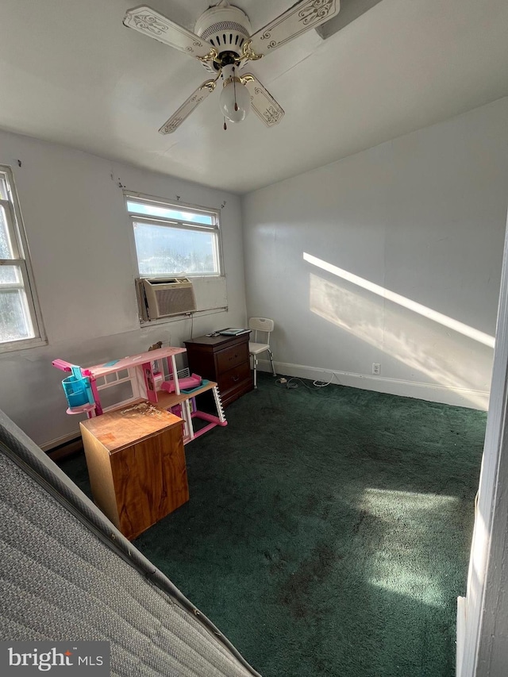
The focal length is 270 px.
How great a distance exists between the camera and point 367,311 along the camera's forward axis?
118 inches

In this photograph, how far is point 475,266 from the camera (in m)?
2.40

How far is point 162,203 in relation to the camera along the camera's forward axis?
9.57 ft

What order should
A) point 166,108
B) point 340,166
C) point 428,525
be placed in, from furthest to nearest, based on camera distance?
point 340,166, point 166,108, point 428,525

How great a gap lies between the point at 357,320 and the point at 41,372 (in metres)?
3.03

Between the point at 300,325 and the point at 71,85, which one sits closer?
the point at 71,85

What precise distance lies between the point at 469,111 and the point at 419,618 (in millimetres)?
3364

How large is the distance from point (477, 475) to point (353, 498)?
86 centimetres

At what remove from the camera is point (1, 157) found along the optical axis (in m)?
1.90

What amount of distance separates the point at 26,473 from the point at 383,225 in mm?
3200

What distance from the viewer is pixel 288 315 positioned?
12.0ft

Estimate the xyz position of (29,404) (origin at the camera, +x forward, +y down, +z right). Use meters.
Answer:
(2.11, 0.51, -1.73)

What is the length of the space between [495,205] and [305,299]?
190 centimetres

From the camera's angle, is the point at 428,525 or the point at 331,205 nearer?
the point at 428,525

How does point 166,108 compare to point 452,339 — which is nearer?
point 166,108

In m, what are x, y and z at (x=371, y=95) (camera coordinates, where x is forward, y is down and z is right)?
(1.86, -1.65, 0.80)

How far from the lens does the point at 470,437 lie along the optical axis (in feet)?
7.16

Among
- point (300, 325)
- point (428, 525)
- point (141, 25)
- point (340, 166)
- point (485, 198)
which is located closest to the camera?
point (141, 25)

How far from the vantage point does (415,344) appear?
2.79 meters

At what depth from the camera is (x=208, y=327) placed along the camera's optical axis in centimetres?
351

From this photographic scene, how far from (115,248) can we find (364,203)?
8.30 ft

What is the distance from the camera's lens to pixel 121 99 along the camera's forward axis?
1691mm

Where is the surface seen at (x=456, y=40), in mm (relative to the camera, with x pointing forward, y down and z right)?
(1478, -1607, 1095)
